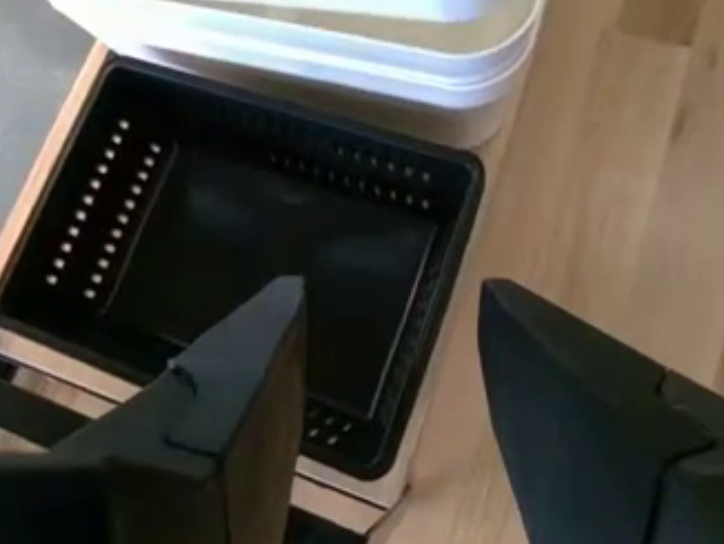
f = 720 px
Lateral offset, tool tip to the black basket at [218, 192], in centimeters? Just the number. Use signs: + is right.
-6.7
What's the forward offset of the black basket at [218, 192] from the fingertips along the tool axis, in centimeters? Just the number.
21.4
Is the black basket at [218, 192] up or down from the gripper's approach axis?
down
